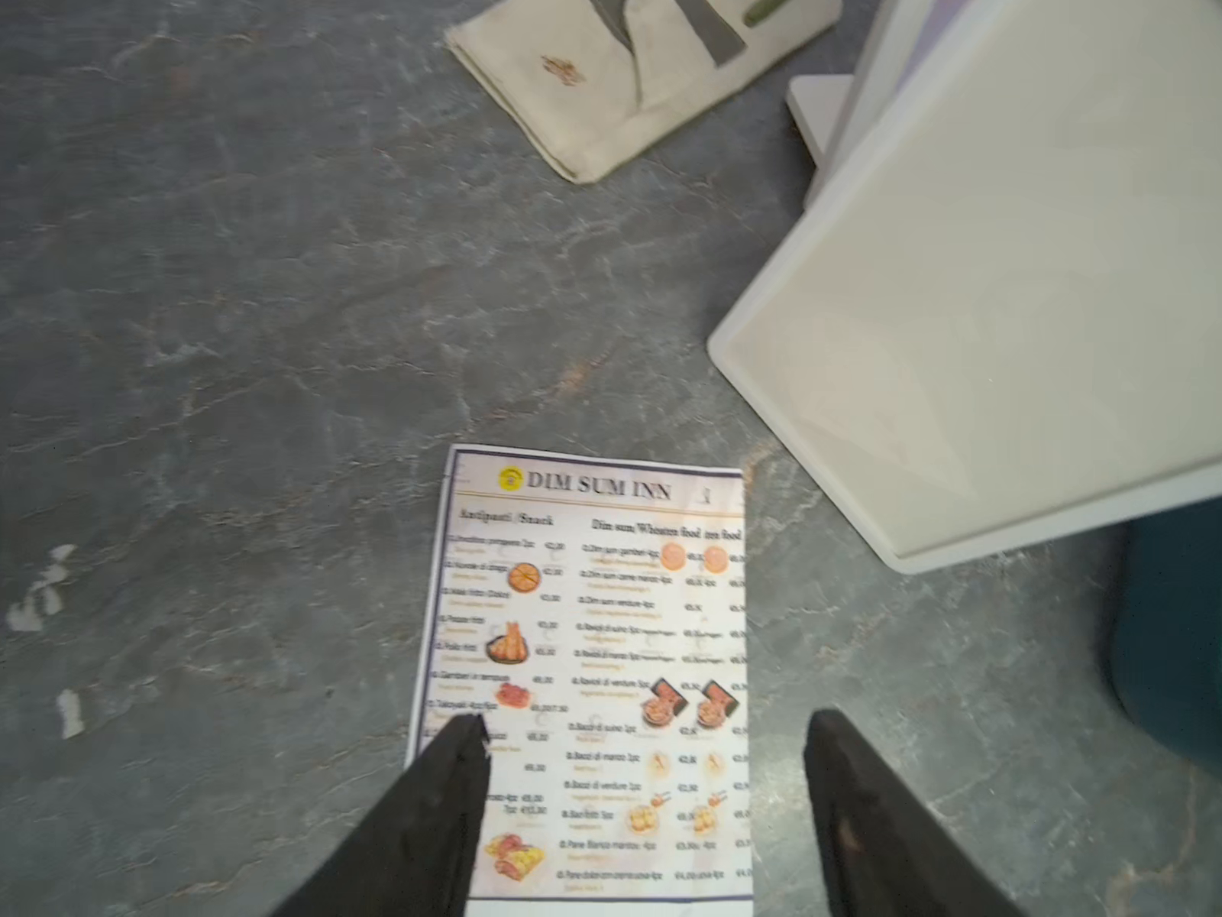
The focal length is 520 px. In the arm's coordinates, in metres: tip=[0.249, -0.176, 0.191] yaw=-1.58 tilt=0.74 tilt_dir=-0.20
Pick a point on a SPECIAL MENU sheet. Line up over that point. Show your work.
SPECIAL MENU sheet: pixel (586, 613)
Spot straight below the gripper: (578, 649)
Error right in the image ≈ 0.004 m
Error up in the image ≈ 0.017 m
Image right, in the arm's axes = (cos(yaw), sin(yaw)) = (cos(-1.58), sin(-1.58)) = (-0.009, -1.000)
Image up, in the arm's axes = (-sin(yaw), cos(yaw)) = (1.000, -0.009)
Move = error right * image right + error up * image up = 0.004 * (-0.009, -1.000) + 0.017 * (1.000, -0.009) = (0.017, -0.004) m
Target = tip + move = (0.249, -0.176) + (0.017, -0.004) = (0.266, -0.180) m
Length of the move = sqrt(0.017^2 + (-0.004)^2) = 0.017 m
Lined up before the move (within 0.02 m)? 0.017 < 0.02, so yes
